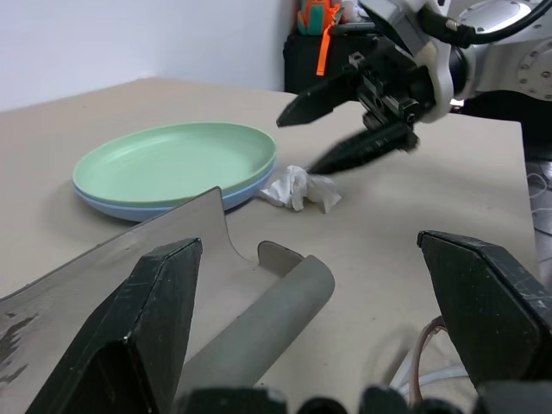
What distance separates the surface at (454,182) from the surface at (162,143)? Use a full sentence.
A string stretched from the surface at (454,182) to the surface at (162,143) would measure 12.7 inches.
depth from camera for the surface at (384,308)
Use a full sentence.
The estimated depth of the surface at (384,308) from the camera is 8.0 inches.
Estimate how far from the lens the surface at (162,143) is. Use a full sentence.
The camera sees the surface at (162,143) at a depth of 15.8 inches.
